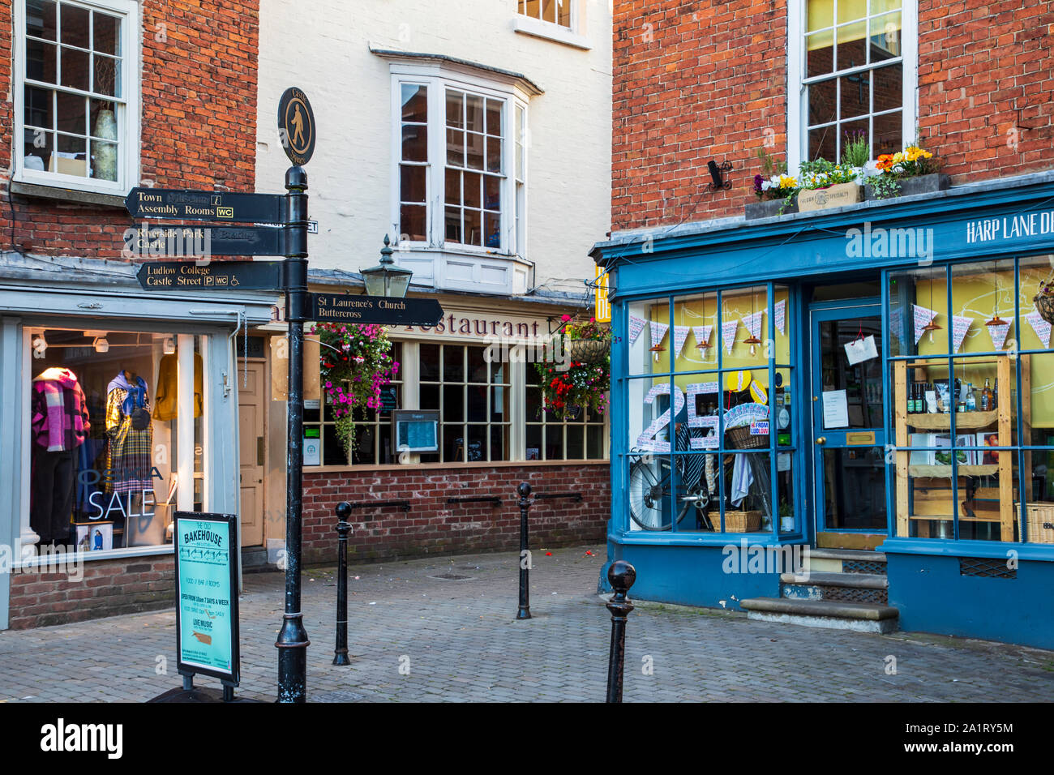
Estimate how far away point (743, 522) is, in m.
9.984
